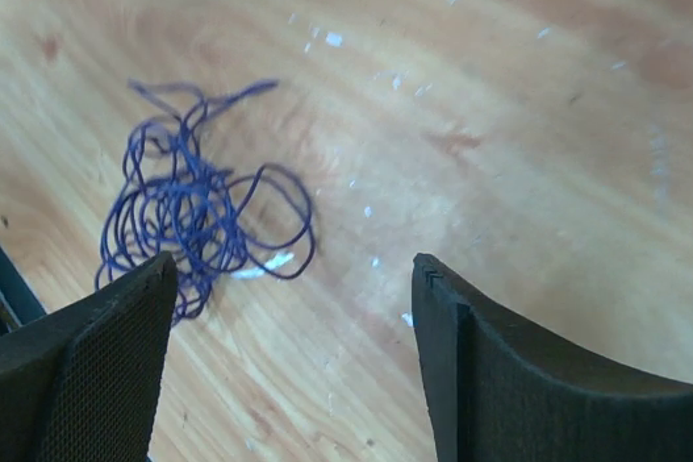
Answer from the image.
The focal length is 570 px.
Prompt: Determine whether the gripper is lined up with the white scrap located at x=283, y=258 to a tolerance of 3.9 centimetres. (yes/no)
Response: No.

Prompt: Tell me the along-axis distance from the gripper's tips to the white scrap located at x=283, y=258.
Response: Approximately 5.9 centimetres.

